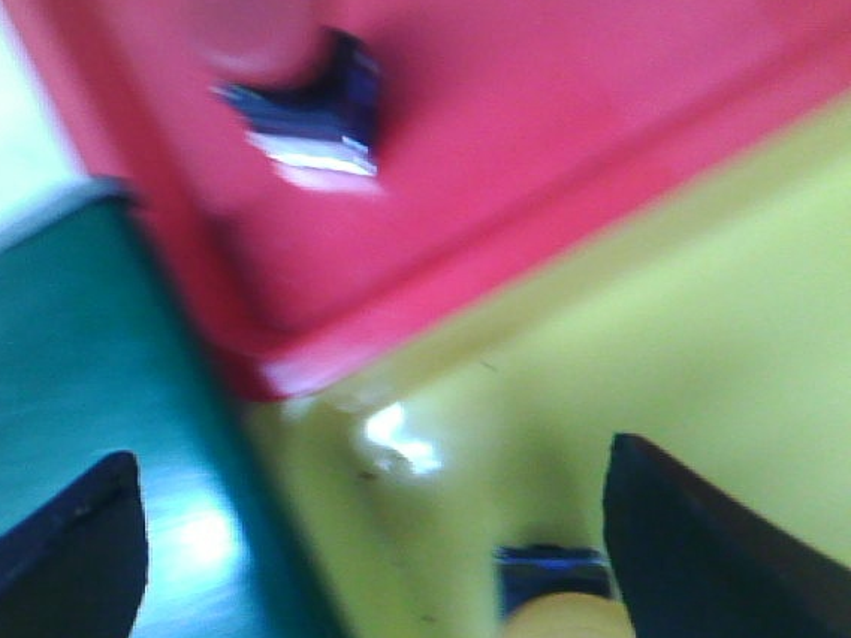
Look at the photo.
the on-screen vertical direction for getting the red tray seen at column 560, row 93 to the yellow tray seen at column 693, row 329 is down
The gripper lines up with the red tray seen at column 560, row 93 by moving to the right.
In this photo, the way the yellow tray seen at column 693, row 329 must go, left or right, to reach the red tray seen at column 560, row 93 is left.
